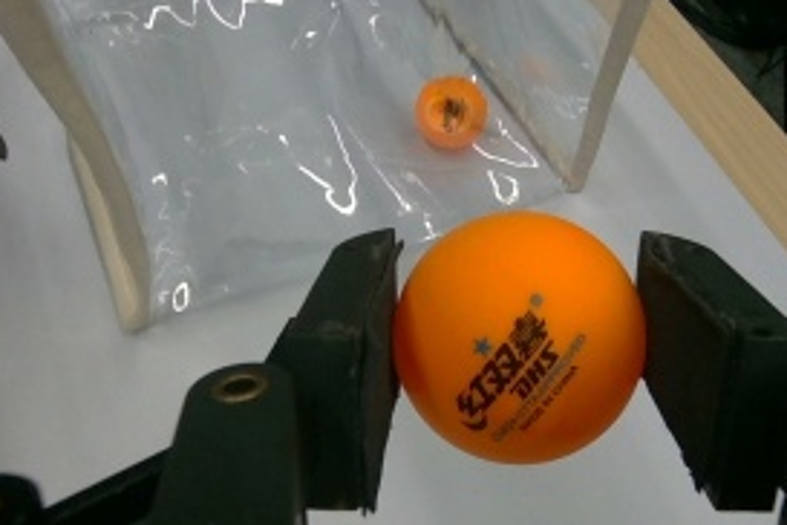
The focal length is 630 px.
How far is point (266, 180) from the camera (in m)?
0.328
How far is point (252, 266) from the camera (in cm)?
30.2
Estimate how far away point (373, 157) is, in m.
0.349
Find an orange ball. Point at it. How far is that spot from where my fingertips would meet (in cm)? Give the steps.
Where the fingertips would meet: at (515, 292), depth ≈ 11.2 cm
Orange ball: at (520, 318), depth ≈ 8.5 cm
Ahead = object depth − fingertip depth = 8.5 − 11.2 = -2.7 cm
Right of the fingertips ≈ -0.1 cm
Down from the fingertips ≈ 0.2 cm
Straight-line distance = √(ahead² + right² + down²) = √((-2.7)² + (-0.1)² + 0.2²) = 2.7 cm
